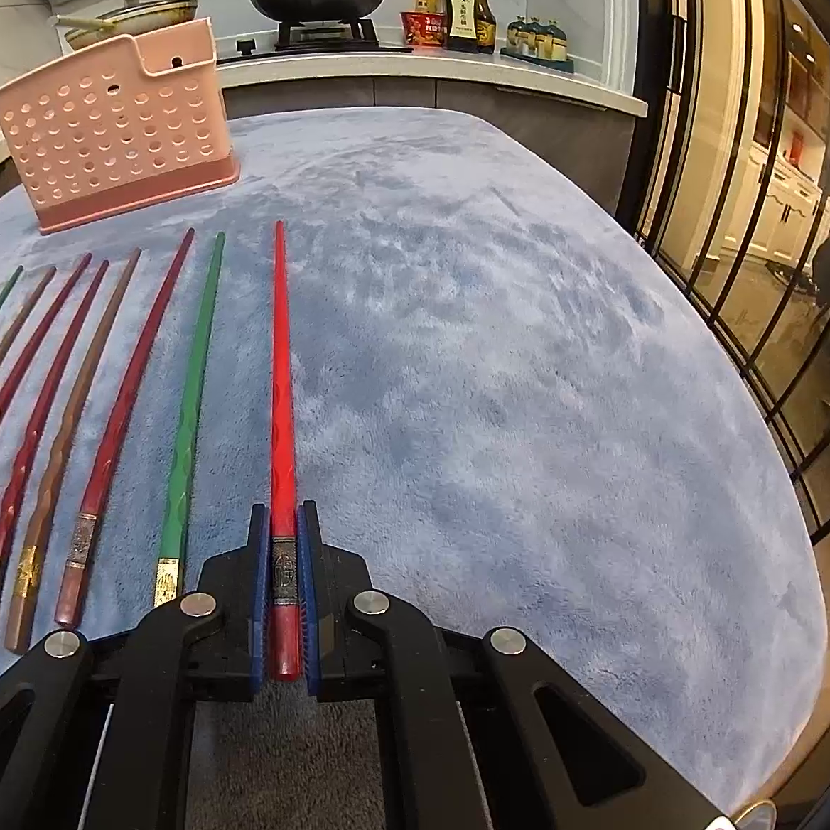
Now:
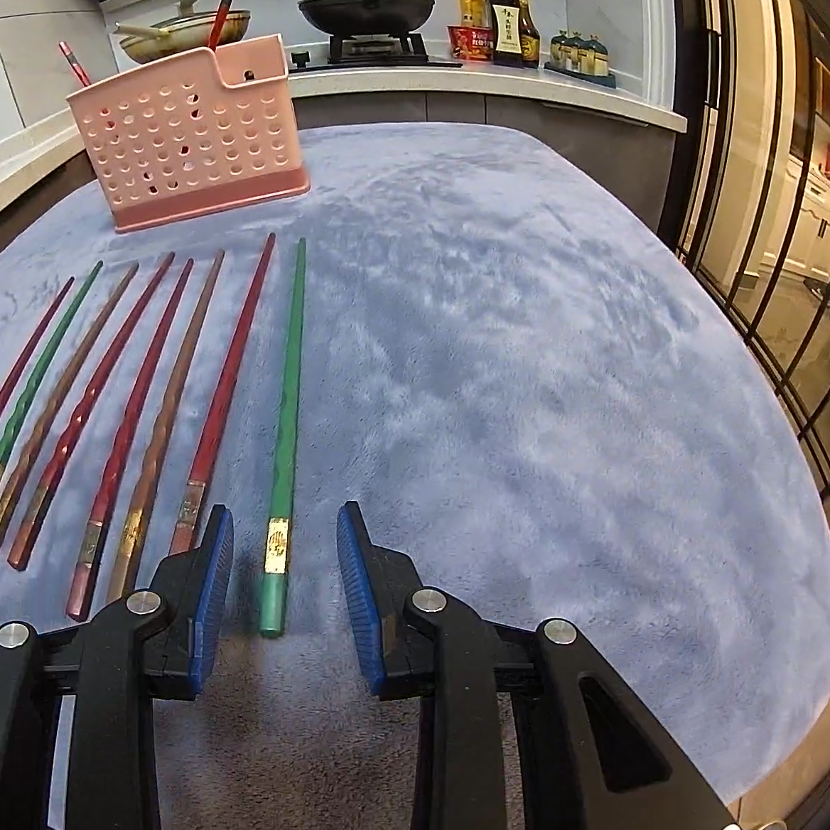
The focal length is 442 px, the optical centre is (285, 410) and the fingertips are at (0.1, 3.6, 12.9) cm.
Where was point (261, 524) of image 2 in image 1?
[153, 564]
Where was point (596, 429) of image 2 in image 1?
[543, 442]
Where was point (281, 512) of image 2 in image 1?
[171, 552]
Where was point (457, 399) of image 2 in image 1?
[377, 413]
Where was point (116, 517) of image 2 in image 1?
[14, 552]
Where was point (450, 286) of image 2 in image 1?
[378, 280]
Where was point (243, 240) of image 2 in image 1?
[162, 237]
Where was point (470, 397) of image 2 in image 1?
[392, 410]
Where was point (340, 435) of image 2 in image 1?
[241, 458]
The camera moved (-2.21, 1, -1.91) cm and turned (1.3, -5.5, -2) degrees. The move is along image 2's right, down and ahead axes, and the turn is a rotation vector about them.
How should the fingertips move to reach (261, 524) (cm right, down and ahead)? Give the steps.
Same point in image 1: (153, 564)
Lens distortion: too large to triangulate
Estimated depth ≈ 15.0 cm
Right of the camera = (x - centre x) · depth / focal length = (261 - 285) · 15.0 / 442 = -0.8 cm
Down from the camera = (y - centre y) · depth / focal length = (524 - 410) · 15.0 / 442 = 3.9 cm
Offset = (right, down, depth) - fingertips = (-0.8, 3.9, 15.0) - (0.1, 3.6, 12.9) = (-0.9, 0.3, 2.1) cm
Between the fingers? no
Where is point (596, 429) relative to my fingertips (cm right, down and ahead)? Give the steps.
Same point in image 1: (543, 442)
Lens distortion: large, but it has little effect on this depth
With the camera's turn undone = (543, 442) rotated by (-1.3, 5.5, 2) degrees = (603, 465)
Shift in y = 465 - 429 = 36 px
Pixels from centre = 465 - 410 = 55 px
Depth = (focal length · move down - pixels from centre · move ahead) / shift = (442 · 1 - 55 · (-1.91)) / 36 = (442 - (-105.05)) / 36 = 547.05 / 36 = 15.2 cm
Right of the camera ≈ 13.1 cm
Down from the camera ≈ 0.8 cm
Offset = (right, down, depth) - fingertips = (13.1, 0.8, 15.2) - (0.1, 3.6, 12.9) = (13.0, -2.8, 2.3) cm
Between the fingers? no
